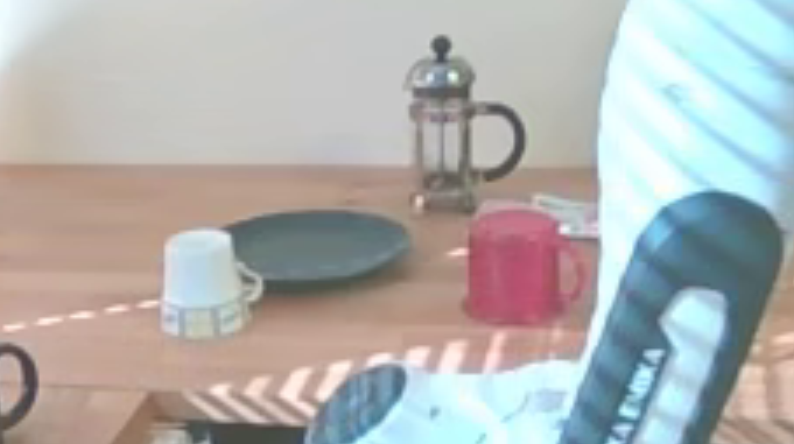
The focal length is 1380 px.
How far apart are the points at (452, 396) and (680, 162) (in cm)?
19.5
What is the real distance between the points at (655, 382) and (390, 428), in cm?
16.1
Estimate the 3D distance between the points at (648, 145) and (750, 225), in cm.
5.4
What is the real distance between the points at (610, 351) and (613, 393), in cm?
1.8
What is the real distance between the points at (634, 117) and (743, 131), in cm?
4.6
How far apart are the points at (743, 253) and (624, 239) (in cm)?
5.0
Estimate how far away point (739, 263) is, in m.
0.56
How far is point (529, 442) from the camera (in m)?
0.68
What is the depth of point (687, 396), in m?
0.59
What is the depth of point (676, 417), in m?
0.59
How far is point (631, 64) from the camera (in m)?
0.59
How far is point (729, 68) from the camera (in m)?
0.56
